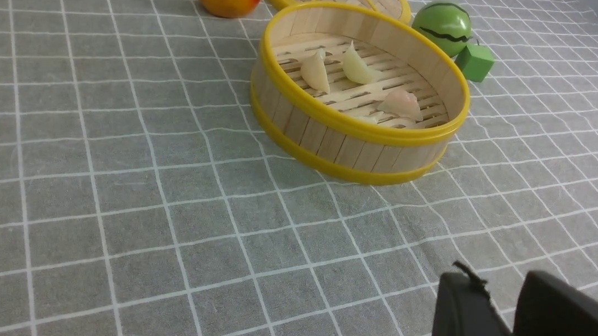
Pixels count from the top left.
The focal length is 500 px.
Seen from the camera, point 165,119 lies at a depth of 46.5 cm.
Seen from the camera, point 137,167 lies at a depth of 41.7 cm.
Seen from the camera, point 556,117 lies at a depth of 70.0 cm.
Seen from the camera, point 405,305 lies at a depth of 40.6 cm.
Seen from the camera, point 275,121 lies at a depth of 47.6 cm.
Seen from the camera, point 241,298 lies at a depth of 36.3 cm.
